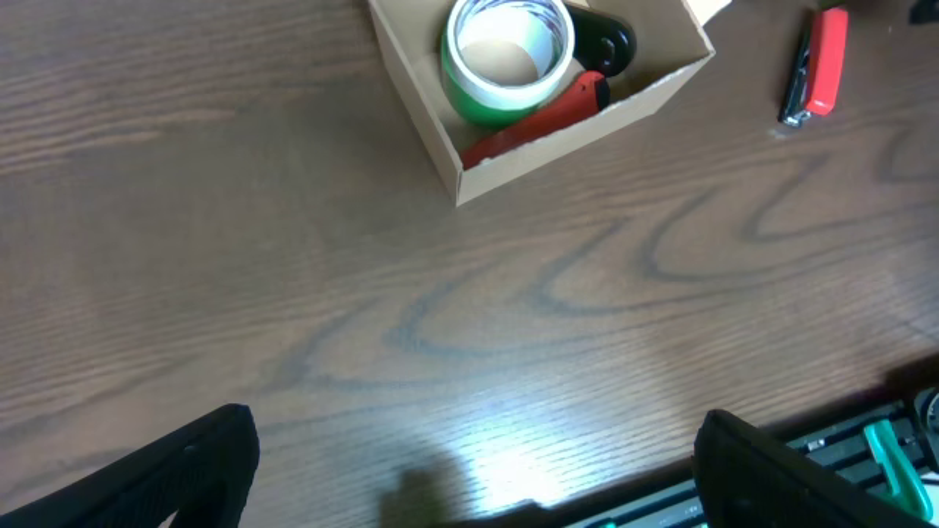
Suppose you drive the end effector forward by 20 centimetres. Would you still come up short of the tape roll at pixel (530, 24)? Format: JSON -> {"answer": true}
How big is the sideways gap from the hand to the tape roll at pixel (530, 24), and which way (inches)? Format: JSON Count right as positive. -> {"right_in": 1.7}
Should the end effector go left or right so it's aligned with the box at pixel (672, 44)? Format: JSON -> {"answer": "right"}
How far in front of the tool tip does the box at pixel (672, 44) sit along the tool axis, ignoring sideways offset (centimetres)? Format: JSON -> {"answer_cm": 30.4}
